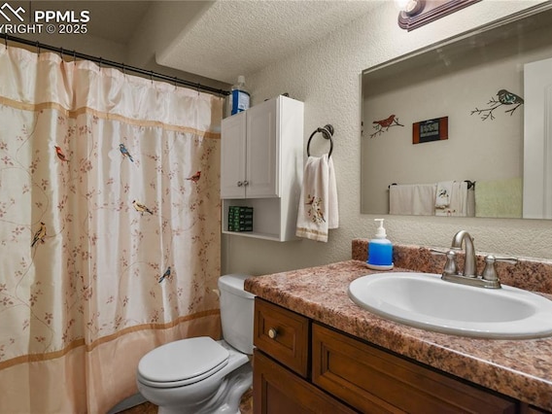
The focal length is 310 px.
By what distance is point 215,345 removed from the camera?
5.14 ft

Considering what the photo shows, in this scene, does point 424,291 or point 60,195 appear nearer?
point 424,291

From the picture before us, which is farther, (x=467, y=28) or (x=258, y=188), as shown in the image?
(x=258, y=188)

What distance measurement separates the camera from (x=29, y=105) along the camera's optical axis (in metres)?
1.49

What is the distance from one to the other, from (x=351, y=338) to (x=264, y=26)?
53.6 inches

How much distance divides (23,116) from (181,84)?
887 millimetres

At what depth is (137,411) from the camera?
172 centimetres

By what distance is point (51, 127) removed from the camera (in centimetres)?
150

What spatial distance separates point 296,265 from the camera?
161 centimetres

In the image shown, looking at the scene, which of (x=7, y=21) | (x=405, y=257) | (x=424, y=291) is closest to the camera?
(x=424, y=291)

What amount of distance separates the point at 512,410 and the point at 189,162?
185 centimetres

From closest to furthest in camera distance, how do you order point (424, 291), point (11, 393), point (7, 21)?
1. point (424, 291)
2. point (11, 393)
3. point (7, 21)

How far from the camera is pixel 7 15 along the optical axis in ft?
6.81

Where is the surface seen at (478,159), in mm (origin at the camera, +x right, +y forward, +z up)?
(655, 979, 152)

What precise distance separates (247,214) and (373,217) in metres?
0.82

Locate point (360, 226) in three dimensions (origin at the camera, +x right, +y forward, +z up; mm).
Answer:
(361, 1306, -86)

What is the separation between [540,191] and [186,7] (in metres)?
1.63

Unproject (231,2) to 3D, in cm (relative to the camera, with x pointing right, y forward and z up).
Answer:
(-18, 123, 83)

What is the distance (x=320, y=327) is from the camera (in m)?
0.72

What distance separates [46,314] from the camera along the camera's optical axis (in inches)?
59.4

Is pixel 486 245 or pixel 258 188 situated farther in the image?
pixel 258 188

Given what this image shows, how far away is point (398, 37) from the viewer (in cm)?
119

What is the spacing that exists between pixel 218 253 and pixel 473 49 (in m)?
1.72
